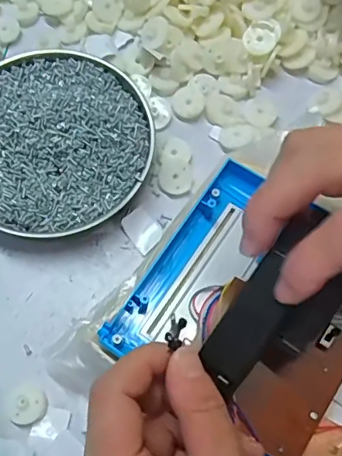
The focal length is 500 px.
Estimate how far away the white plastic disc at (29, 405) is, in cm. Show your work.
Endpoints: (26, 383), (26, 426)
True size ≈ 2.4 cm
Apparent size = 426 - 383 = 43 px
Depth = focal length × true size / apparent size = 500 × 2.4 / 43 = 27.9 cm
